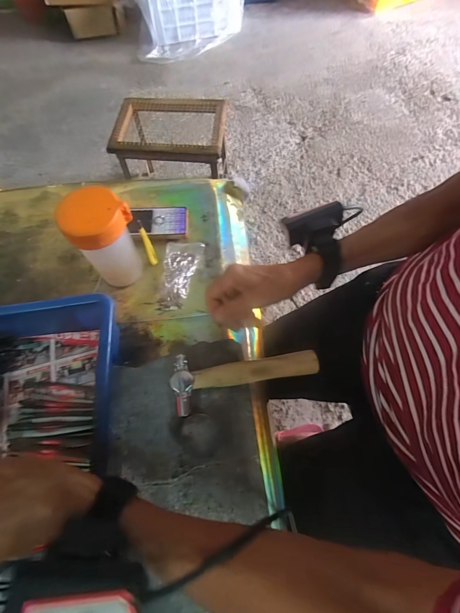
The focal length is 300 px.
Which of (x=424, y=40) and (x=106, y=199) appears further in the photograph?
(x=424, y=40)

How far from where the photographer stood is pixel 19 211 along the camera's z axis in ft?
1.583

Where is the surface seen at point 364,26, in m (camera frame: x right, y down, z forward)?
(0.739, -1.548, 1.656)

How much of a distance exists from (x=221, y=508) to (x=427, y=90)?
1904 millimetres

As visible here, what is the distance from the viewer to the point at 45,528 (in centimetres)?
18.6

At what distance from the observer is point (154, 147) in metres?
0.870

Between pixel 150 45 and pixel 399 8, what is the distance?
1413 mm

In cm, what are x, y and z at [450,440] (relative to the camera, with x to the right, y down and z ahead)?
(15.6, 9.5, 21.8)

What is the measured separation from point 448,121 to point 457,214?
1457 millimetres

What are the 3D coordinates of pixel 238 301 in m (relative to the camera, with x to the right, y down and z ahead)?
(0.009, -0.005, 0.333)

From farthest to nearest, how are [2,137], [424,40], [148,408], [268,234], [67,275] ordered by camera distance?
1. [424,40]
2. [2,137]
3. [268,234]
4. [67,275]
5. [148,408]

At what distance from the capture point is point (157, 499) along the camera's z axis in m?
0.275

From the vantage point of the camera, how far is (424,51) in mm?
1538

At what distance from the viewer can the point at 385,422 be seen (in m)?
0.321

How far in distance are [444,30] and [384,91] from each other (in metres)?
0.621

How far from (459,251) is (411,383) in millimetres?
120

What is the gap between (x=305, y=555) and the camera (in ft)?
0.639

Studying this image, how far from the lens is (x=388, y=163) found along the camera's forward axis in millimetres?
1241

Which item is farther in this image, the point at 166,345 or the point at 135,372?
the point at 166,345

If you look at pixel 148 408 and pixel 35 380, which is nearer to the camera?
pixel 148 408

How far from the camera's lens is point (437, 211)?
1.005 ft

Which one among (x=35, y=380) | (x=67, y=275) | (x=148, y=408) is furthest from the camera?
(x=67, y=275)

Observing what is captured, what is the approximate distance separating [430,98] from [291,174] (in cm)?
80.3
